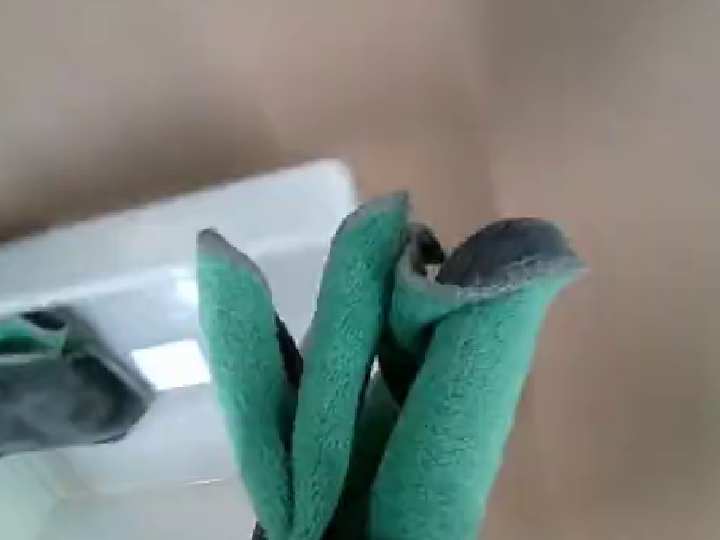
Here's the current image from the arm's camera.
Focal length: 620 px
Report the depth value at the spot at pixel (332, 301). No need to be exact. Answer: roughly 15 centimetres
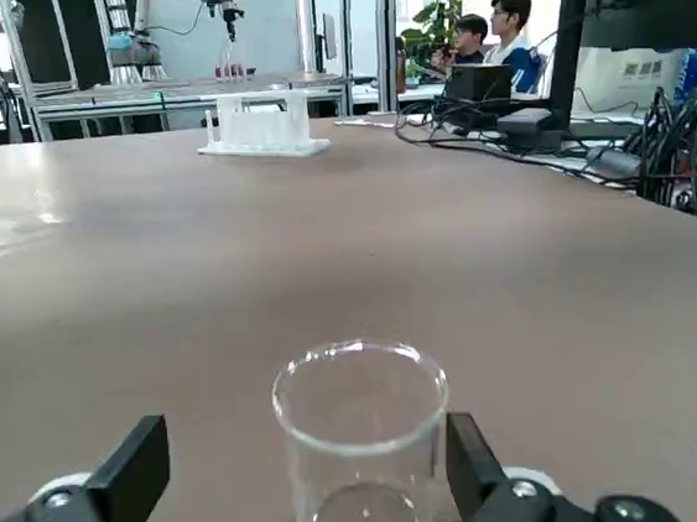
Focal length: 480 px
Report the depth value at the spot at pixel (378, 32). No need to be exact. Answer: roughly 121 centimetres
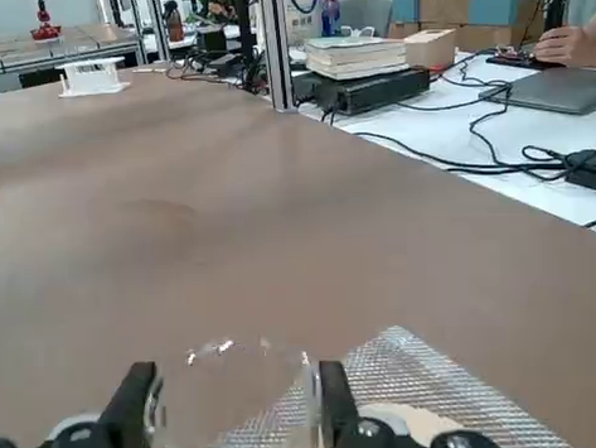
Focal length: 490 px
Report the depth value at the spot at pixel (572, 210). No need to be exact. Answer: roughly 60 centimetres
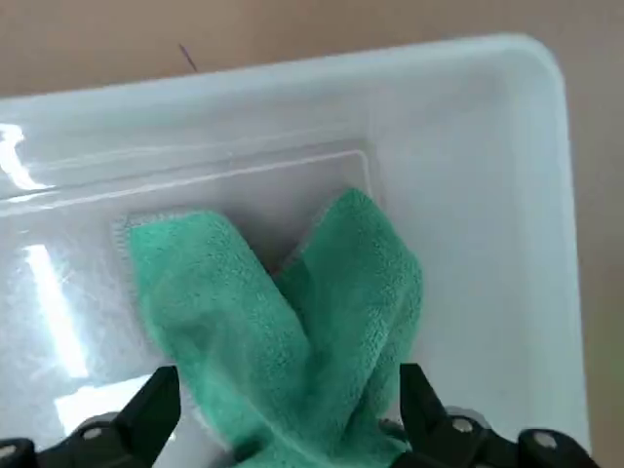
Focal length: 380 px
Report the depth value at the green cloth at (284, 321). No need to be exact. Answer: roughly 15 centimetres
